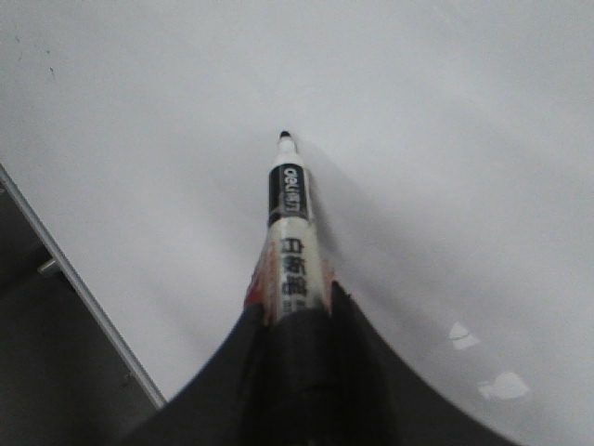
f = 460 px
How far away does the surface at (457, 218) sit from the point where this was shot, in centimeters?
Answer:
Maybe 14.9 cm.
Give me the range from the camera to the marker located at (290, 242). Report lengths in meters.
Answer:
Maybe 0.130 m.
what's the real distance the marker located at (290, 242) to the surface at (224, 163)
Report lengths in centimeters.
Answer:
Close to 9.8 cm.
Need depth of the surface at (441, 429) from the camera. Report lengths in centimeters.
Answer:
It's roughly 6.4 cm from the lens.
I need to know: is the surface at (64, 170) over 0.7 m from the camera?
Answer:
No
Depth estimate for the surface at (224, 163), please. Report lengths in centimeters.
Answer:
I'd estimate 21.7 cm.
